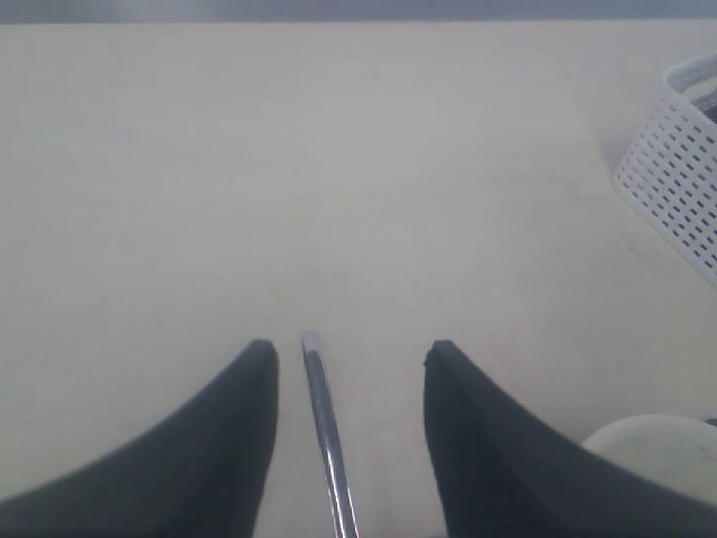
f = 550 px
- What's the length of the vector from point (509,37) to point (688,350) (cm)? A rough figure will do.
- roughly 33 cm
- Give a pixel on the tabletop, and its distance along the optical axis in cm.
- (336,169), 40 cm
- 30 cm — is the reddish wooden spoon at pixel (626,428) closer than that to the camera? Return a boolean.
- I can't answer that: there isn't a reddish wooden spoon in the photo.
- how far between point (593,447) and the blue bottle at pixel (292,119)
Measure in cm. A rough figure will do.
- I'd need a view that shows the blue bottle, and this one doesn't.
